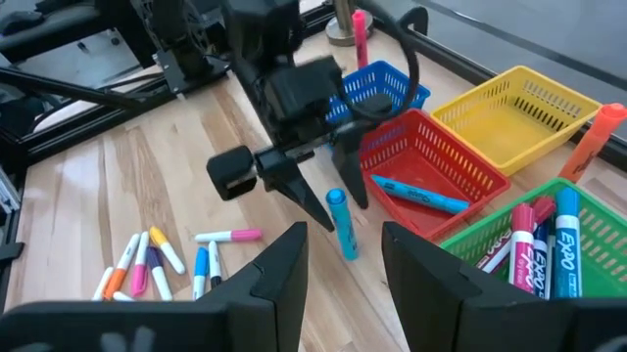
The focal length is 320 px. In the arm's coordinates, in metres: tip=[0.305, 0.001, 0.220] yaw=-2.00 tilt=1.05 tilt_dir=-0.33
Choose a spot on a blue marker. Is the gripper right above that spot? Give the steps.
Blue marker: at (342, 224)
Going straight down, the gripper lands: below the image
Error right in the image ≈ -0.013 m
Error up in the image ≈ 0.095 m
Image right, in the arm's axes = (cos(yaw), sin(yaw)) = (cos(-2.00), sin(-2.00)) = (-0.416, -0.909)
Image up, in the arm's axes = (-sin(yaw), cos(yaw)) = (0.909, -0.416)
Move = error right × image right + error up × image up = -0.013 × (-0.416, -0.909) + 0.095 × (0.909, -0.416) = (0.092, -0.028) m
Goal = tip + move = (0.305, 0.001) + (0.092, -0.028) = (0.397, -0.027) m
Distance to move = √(0.092² + (-0.028)²) = 0.096 m
Lined up (within 0.02 m)? 0.096 ≥ 0.02, so no
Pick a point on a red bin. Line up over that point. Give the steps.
Red bin: at (431, 161)
Going straight down, the gripper lands: below the image
Error right in the image ≈ 0.101 m
Error up in the image ≈ 0.219 m
Image right, in the arm's axes = (cos(yaw), sin(yaw)) = (cos(-2.00), sin(-2.00)) = (-0.416, -0.909)
Image up, in the arm's axes = (-sin(yaw), cos(yaw)) = (0.909, -0.416)
Move = error right × image right + error up × image up = 0.101 × (-0.416, -0.909) + 0.219 × (0.909, -0.416) = (0.157, -0.183) m
Goal = tip + move = (0.305, 0.001) + (0.157, -0.183) = (0.462, -0.182) m
Distance to move = √(0.157² + (-0.183)²) = 0.241 m
Lined up to begin with (within 0.02 m)? 0.241 ≥ 0.02, so no
